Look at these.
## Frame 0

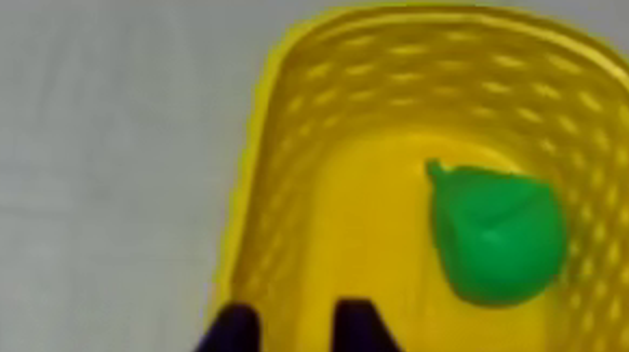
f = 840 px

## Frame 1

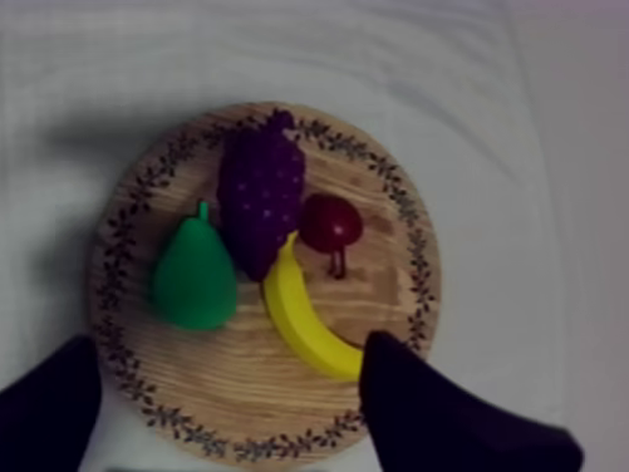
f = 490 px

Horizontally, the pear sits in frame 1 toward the left.
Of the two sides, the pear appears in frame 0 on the right.
